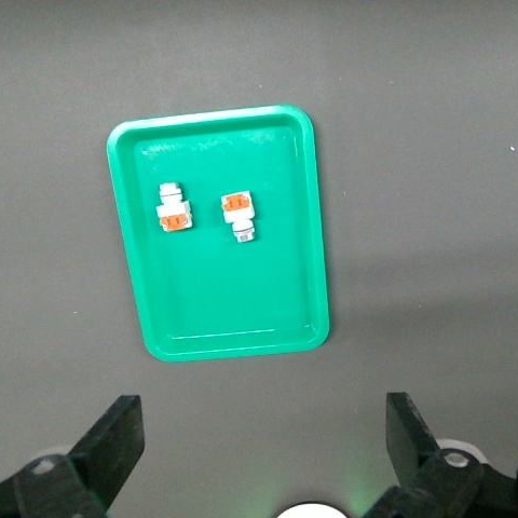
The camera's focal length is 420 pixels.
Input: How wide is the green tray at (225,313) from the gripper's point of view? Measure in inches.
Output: 10.5
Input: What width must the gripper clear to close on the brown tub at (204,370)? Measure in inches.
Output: not found
